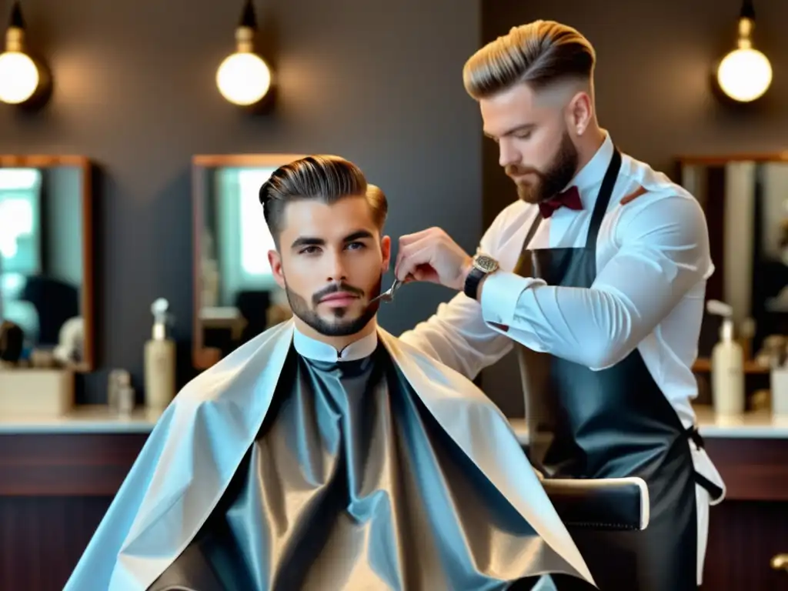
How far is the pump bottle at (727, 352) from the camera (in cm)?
295.7
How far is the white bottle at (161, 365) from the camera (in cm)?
301.0
